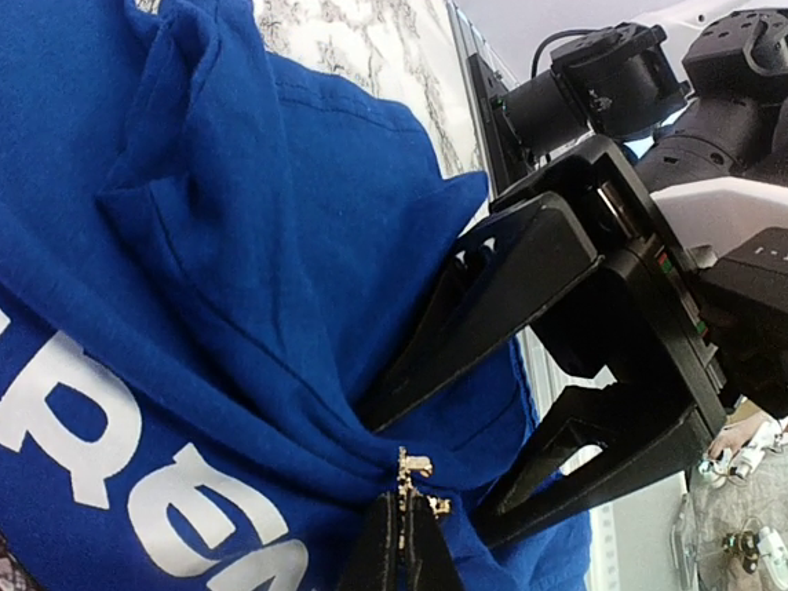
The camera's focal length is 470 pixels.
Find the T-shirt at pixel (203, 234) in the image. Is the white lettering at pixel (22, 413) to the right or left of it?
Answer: left
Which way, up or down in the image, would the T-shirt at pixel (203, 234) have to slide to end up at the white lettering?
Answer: down
